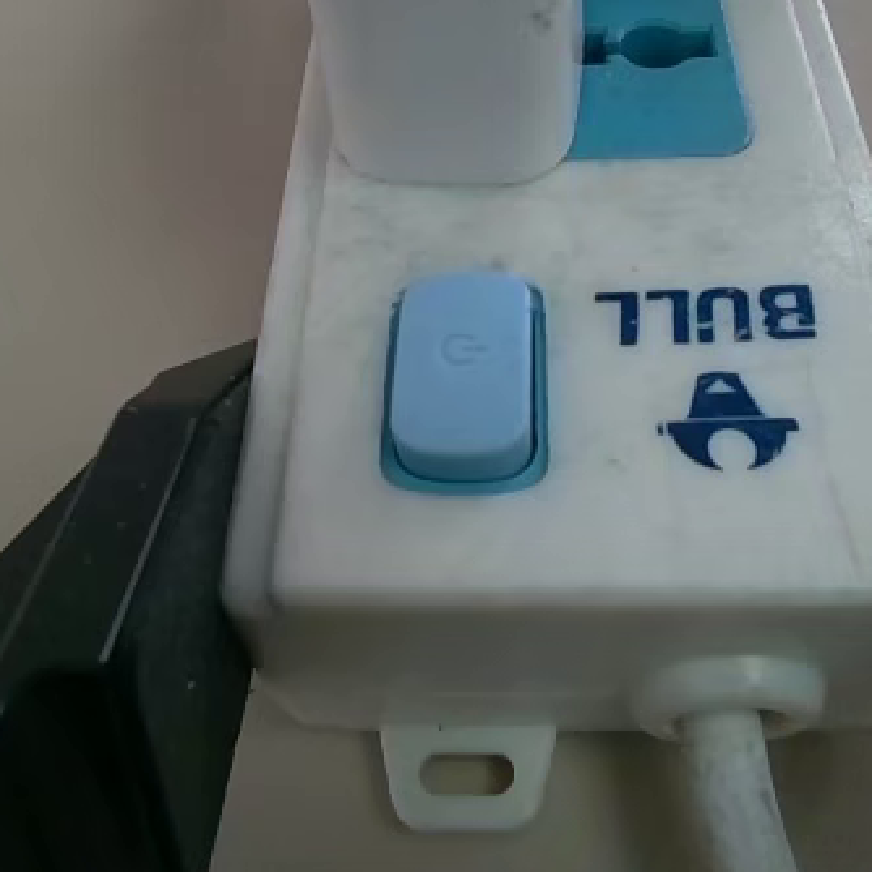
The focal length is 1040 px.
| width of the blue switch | 1.1 cm. |
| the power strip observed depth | 8.8 cm. |
